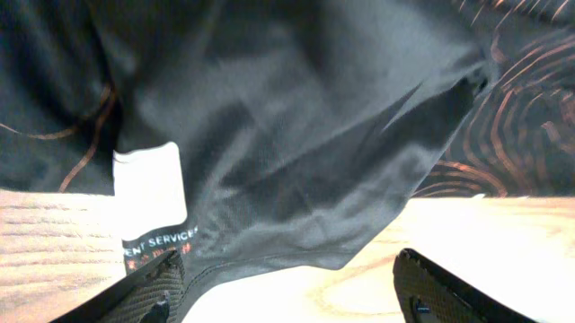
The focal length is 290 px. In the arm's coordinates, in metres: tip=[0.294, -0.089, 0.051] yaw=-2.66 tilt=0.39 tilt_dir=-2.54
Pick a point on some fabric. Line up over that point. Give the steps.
Fabric: at (310, 97)
Where the gripper would land: (241, 182)
Error right in the image ≈ 0.037 m
Error up in the image ≈ 0.041 m
Image right, in the arm's axes = (cos(yaw), sin(yaw)) = (cos(-2.66), sin(-2.66)) = (-0.886, -0.463)
Image up, in the arm's axes = (-sin(yaw), cos(yaw)) = (0.463, -0.886)
Move = error right × image right + error up × image up = 0.037 × (-0.886, -0.463) + 0.041 × (0.463, -0.886) = (-0.014, -0.053) m
Goal = tip + move = (0.294, -0.089) + (-0.014, -0.053) = (0.280, -0.142) m
Distance to move = √((-0.014)² + (-0.053)²) = 0.055 m
Already lined up (within 0.02 m)? 0.055 ≥ 0.02, so no
